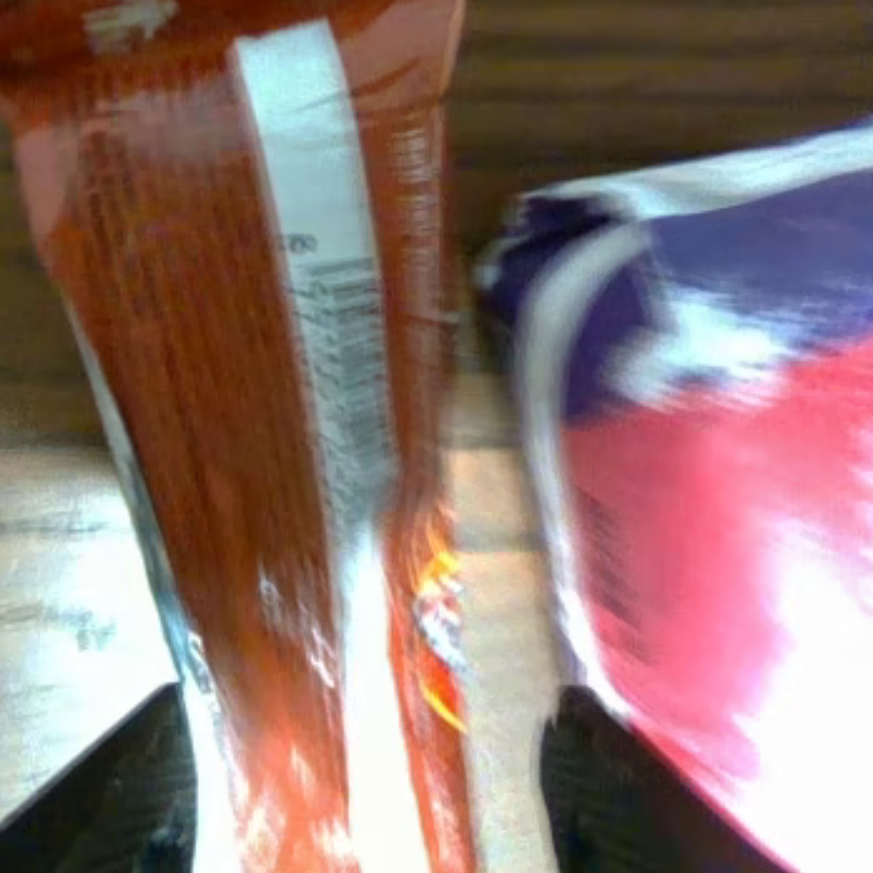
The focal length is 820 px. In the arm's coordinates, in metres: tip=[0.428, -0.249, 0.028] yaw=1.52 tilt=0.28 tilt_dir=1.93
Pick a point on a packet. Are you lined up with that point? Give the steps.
Packet: pixel (222, 114)
Where the gripper would land: (354, 730)
Gap right in the image ≈ -0.011 m
Gap up in the image ≈ 0.067 m
Image right, in the arm's axes = (cos(yaw), sin(yaw)) = (cos(1.52), sin(1.52)) = (0.051, 0.999)
Image up, in the arm's axes = (-sin(yaw), cos(yaw)) = (-0.999, 0.051)
Move = gap right × image right + gap up × image up = -0.011 × (0.051, 0.999) + 0.067 × (-0.999, 0.051) = (-0.067, -0.008) m
New position = tip + move = (0.428, -0.249) + (-0.067, -0.008) = (0.361, -0.257) m
Distance to move = √((-0.067)² + (-0.008)²) = 0.067 m
Lined up (within 0.02 m)? 0.067 ≥ 0.02, so no
